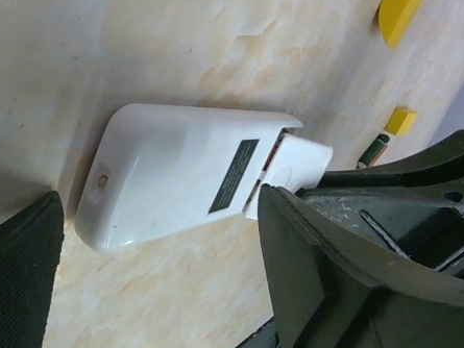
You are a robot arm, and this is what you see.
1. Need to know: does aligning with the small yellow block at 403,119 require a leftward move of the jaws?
No
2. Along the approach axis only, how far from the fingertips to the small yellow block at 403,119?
21.8 centimeters
